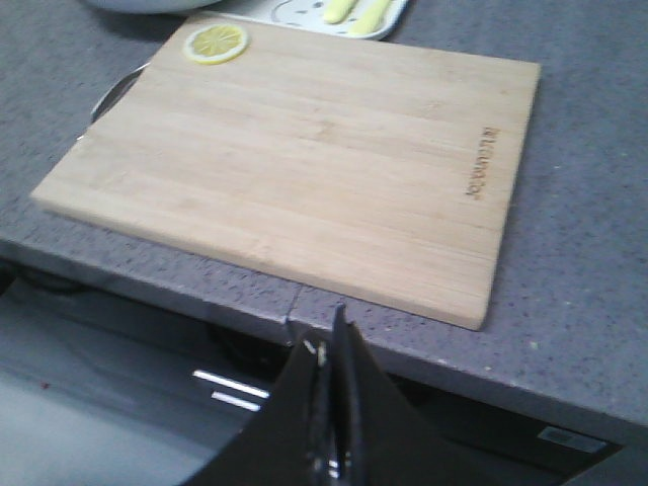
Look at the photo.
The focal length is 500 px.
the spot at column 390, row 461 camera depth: 6.5 centimeters
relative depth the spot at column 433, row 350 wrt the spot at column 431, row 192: -4.9 centimeters
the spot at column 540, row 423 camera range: 35.1 centimeters
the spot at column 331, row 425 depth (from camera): 9.8 centimeters
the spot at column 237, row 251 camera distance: 32.6 centimeters
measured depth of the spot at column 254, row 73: 43.0 centimeters
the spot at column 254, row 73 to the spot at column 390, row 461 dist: 40.6 centimeters
